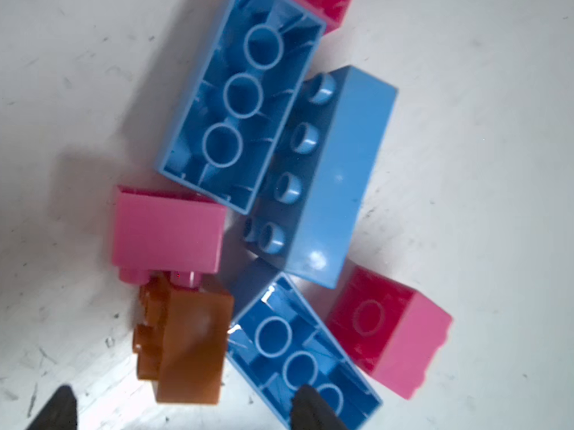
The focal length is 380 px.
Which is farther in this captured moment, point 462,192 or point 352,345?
point 462,192

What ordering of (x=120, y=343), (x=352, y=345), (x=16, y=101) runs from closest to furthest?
(x=16, y=101) < (x=120, y=343) < (x=352, y=345)

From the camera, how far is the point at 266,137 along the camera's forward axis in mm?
125

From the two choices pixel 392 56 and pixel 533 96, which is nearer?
pixel 392 56

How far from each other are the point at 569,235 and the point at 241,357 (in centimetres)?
17.5

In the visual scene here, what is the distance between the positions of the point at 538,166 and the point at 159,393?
19.5 centimetres

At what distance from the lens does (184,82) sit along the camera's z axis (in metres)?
0.13

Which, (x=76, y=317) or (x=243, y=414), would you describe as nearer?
(x=76, y=317)

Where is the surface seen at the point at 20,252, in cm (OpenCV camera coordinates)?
(-8.8, 1.3, 11.1)

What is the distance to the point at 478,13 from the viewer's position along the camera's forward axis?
187mm

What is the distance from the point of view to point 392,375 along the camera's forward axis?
0.484ft

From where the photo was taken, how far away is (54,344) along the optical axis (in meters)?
0.12

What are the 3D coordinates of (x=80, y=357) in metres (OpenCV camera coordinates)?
(-0.073, 0.048, 0.125)

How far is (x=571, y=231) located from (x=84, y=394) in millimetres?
233

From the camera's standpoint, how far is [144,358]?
0.360 ft

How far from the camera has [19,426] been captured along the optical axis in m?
0.12

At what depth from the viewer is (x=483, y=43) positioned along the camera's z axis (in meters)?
0.19

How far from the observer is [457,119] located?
0.19 meters

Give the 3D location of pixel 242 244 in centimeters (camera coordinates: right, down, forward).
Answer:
(-1.8, 1.1, 14.9)

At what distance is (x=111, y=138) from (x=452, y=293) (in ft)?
0.53

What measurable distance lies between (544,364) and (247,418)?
154 mm

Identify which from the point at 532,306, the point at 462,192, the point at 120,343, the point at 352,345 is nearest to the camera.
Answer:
the point at 120,343

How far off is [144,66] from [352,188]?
79 millimetres
